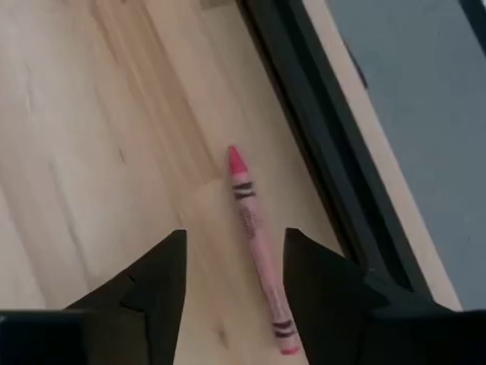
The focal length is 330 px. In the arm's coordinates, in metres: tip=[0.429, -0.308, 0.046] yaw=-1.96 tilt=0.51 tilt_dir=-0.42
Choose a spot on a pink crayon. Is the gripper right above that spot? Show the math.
Pink crayon: pixel (255, 243)
Spot straight below the gripper: (225, 239)
Error right in the picture ≈ 0.014 m
Error up in the picture ≈ -0.002 m
Picture right, in the arm's axes = (cos(yaw), sin(yaw)) = (cos(-1.96), sin(-1.96)) = (-0.379, -0.925)
Picture up, in the arm's axes = (-sin(yaw), cos(yaw)) = (0.925, -0.379)
Move = error right × picture right + error up × picture up = 0.014 × (-0.379, -0.925) + (-0.002) × (0.925, -0.379) = (-0.007, -0.012) m
New position = tip + move = (0.429, -0.308) + (-0.007, -0.012) = (0.422, -0.320) m
Distance to move = √((-0.007)² + (-0.012)²) = 0.014 m
Lined up (within 0.02 m)? 0.014 < 0.02, so yes
